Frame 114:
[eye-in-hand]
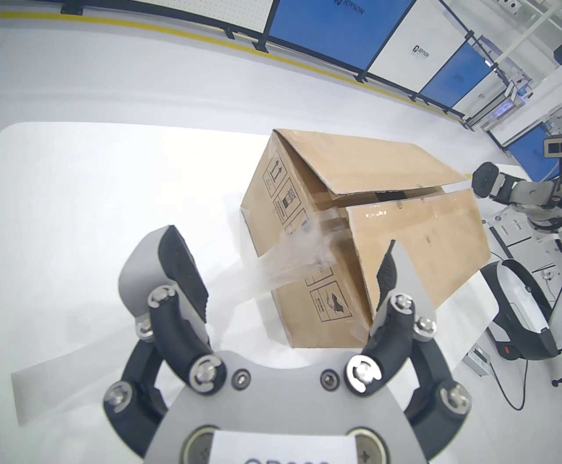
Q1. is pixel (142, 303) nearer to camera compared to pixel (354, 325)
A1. Yep.

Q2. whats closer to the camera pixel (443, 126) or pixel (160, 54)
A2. Pixel (160, 54).

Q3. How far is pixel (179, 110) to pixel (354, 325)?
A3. Roughly 146.5 centimetres.

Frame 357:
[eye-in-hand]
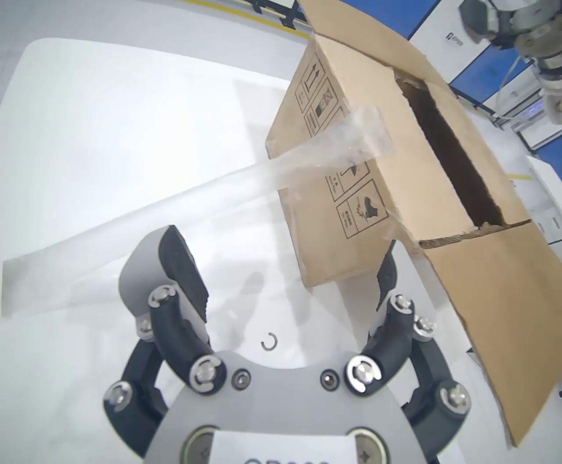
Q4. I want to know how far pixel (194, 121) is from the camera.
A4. Roughly 30.2 centimetres.

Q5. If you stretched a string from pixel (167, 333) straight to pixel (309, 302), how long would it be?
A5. Roughly 21.9 centimetres.

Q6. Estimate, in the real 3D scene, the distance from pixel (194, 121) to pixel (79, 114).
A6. Roughly 13.6 centimetres.

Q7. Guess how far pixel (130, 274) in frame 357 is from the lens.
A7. Roughly 7.7 centimetres.

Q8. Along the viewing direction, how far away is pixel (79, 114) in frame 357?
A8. Roughly 23.7 centimetres.

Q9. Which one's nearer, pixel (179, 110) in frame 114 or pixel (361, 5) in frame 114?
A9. Pixel (179, 110) in frame 114.

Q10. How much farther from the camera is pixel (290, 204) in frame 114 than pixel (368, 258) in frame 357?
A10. 4.9 centimetres.

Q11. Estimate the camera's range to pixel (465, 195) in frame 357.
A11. Roughly 26.4 centimetres.

